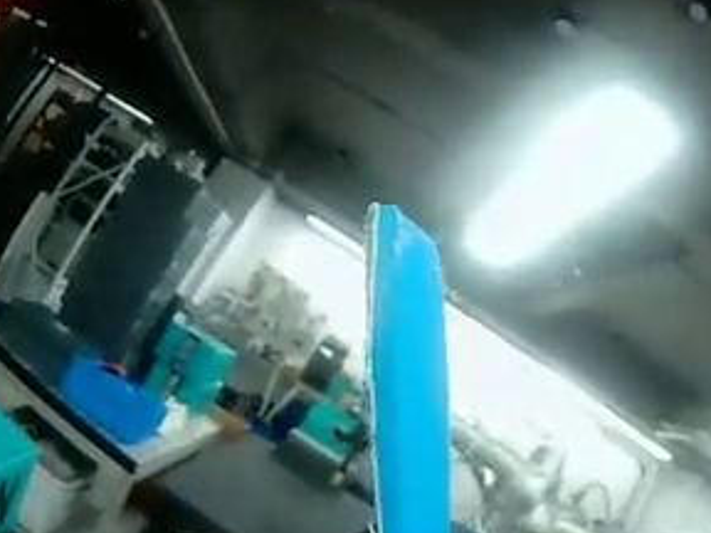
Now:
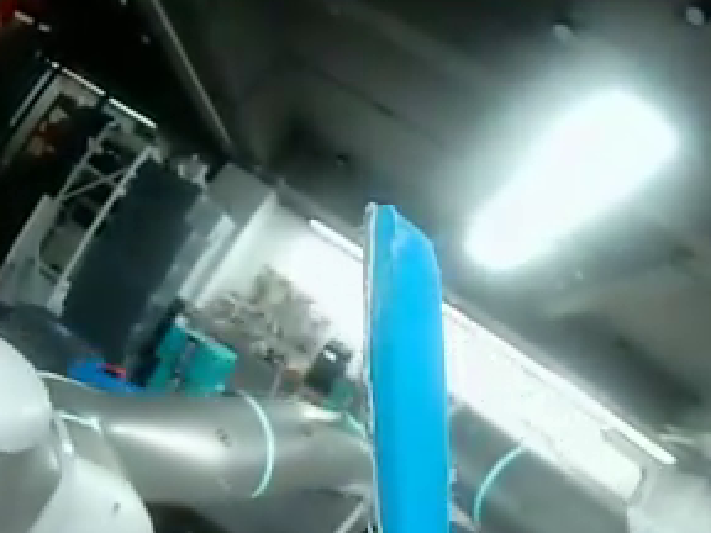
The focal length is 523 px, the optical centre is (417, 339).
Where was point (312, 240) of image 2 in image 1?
[308, 235]
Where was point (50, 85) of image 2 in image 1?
[47, 80]
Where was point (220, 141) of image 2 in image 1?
[217, 137]
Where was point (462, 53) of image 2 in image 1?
[462, 48]
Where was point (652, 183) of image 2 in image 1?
[653, 180]
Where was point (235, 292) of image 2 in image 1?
[232, 288]
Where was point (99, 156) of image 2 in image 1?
[96, 152]
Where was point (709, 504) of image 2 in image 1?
[705, 502]
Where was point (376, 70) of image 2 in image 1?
[375, 66]
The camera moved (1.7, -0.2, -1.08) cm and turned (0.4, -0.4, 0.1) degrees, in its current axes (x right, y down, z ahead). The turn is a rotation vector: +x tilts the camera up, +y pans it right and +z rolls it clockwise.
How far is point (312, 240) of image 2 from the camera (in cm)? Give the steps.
Match in image 1: (308, 235)
Lens distortion: small
With the camera's turn undone = (308, 235) rotated by (-0.4, 0.4, -0.1) degrees = (312, 239)
Parallax in y = 239 - 240 = -1 px, too small to triangulate
Estimated depth ≈ 611.7 cm
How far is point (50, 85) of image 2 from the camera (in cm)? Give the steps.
Match in image 1: (47, 80)
Lens distortion: too large to triangulate
Estimated depth ≈ 372.9 cm
